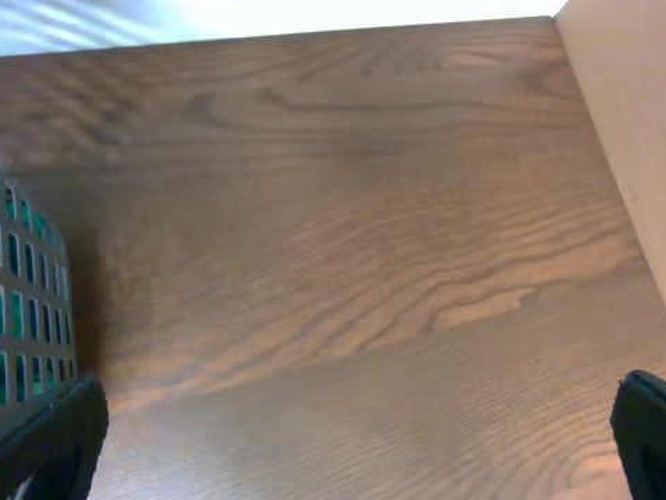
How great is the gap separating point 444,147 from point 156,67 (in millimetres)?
317

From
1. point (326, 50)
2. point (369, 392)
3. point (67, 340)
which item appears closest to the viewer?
point (67, 340)

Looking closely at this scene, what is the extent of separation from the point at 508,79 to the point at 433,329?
0.321 metres

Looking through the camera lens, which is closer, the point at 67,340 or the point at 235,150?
the point at 67,340

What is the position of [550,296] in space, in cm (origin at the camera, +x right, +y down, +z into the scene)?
(23.5, 5.0, 46.9)

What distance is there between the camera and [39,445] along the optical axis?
0.075 meters

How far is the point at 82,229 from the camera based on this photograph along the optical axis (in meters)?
0.428

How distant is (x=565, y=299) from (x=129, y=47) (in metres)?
0.532

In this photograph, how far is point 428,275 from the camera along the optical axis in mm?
457

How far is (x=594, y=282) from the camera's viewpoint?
481 mm

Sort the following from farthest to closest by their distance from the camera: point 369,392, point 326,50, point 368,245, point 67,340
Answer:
point 326,50
point 368,245
point 369,392
point 67,340

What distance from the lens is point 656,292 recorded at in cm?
48.9

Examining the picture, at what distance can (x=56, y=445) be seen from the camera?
0.080 metres

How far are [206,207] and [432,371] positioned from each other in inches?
10.69

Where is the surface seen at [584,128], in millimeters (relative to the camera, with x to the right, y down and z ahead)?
(312, -150, 531)

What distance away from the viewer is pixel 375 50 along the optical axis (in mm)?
516

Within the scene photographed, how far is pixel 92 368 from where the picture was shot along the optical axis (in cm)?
40.0

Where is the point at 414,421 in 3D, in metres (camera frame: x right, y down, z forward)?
(0.077, 0.162, 0.420)

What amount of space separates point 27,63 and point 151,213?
19.8 centimetres

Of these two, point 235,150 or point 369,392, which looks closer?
point 369,392

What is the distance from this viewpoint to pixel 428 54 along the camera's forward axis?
0.525 meters

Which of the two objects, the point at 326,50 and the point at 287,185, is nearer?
the point at 287,185

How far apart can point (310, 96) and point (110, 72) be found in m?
0.201
